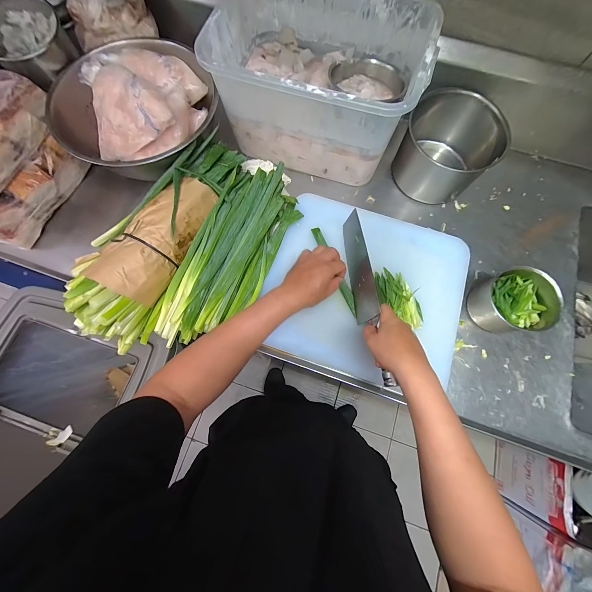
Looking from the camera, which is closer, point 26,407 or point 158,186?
point 158,186

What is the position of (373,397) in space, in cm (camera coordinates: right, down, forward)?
(36.6, 48.0, 120.7)

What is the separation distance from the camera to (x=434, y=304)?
0.50 metres

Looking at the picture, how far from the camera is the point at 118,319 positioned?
0.43 meters

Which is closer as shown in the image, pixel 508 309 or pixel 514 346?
pixel 508 309

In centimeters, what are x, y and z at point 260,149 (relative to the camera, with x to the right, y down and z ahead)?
(-8.5, -34.6, 60.2)

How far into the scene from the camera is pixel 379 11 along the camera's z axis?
49.2 centimetres

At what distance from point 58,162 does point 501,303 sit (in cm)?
92.2

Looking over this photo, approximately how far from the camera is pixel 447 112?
1.747 ft

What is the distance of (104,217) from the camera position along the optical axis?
676 mm

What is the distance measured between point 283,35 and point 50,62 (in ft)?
1.59

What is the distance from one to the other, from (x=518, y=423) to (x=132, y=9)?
45.79 inches

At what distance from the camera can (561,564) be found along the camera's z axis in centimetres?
81.2

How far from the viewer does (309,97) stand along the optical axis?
0.42 metres

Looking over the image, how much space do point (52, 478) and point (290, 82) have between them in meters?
0.58

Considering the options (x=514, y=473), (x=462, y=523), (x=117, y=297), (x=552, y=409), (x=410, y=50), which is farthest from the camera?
(x=514, y=473)

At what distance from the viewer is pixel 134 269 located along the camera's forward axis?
0.44m

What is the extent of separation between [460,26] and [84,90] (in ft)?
2.57

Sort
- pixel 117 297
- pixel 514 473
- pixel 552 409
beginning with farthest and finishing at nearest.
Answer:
pixel 514 473 → pixel 552 409 → pixel 117 297

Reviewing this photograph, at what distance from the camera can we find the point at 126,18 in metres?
0.56

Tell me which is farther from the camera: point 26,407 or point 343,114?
point 26,407

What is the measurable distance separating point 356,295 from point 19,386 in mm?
990

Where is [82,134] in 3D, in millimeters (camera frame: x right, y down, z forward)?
(-447, -338, 532)
